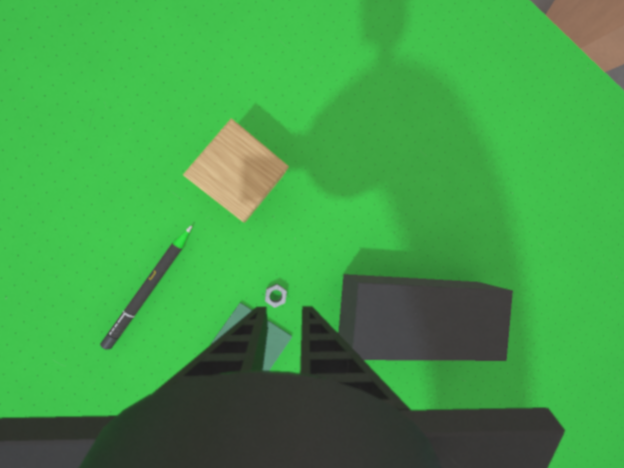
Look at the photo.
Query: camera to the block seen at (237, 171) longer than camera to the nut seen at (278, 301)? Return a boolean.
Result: False
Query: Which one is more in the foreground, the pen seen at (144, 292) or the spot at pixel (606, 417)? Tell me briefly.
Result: The pen seen at (144, 292), by the look of it.
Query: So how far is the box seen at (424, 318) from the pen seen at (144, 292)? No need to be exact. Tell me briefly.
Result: About 21 centimetres.
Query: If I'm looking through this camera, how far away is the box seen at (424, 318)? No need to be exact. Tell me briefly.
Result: 25 centimetres or so.
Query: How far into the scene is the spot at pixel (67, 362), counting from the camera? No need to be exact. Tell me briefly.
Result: Close to 24 centimetres.
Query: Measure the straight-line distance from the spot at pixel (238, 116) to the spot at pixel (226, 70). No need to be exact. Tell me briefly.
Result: Somewhere around 4 centimetres.
